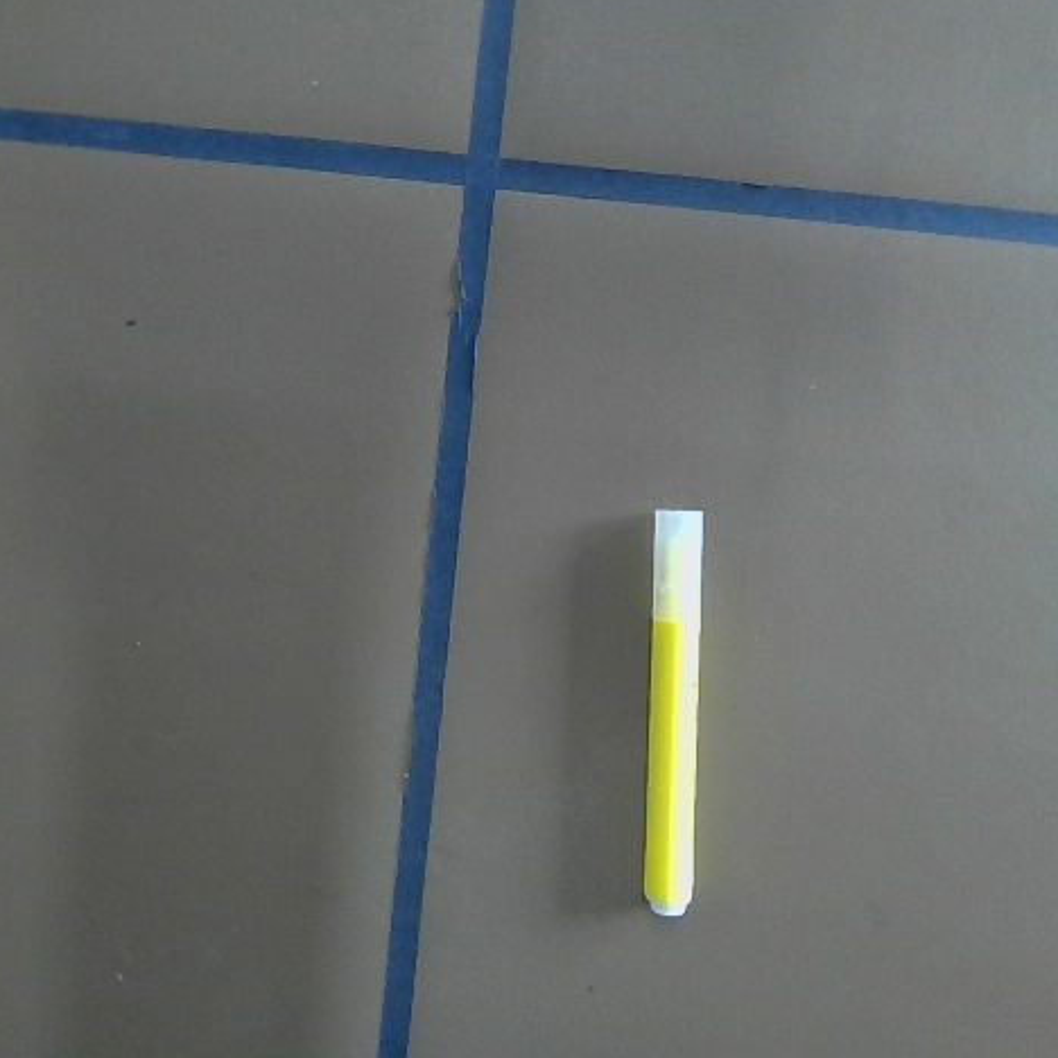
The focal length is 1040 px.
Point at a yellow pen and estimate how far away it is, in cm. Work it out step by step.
Position in the image: (679, 527)
Edge pixels: (667, 916), (679, 512)
Size in the image = sqrt((679 - 667)**2 + (916 - 512)**2) = 404 px
Real size ~ 13.3 cm
Distance = focal length * real size / size in the image = 1040 * 13.3 / 404 = 34.2 cm
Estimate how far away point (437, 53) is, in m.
0.341
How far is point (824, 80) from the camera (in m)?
0.341
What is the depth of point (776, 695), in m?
0.350
